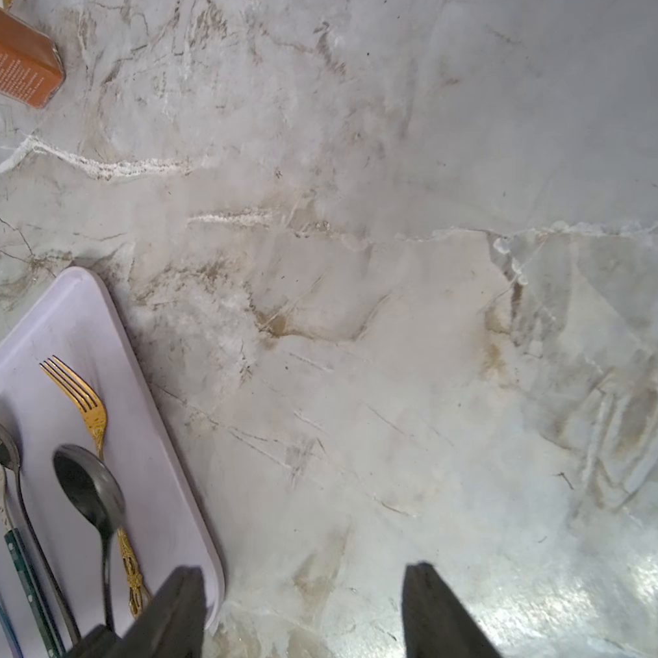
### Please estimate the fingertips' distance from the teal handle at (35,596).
402 mm

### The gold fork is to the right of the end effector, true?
no

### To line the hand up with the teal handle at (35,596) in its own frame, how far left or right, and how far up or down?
237 mm to the left and 269 mm down

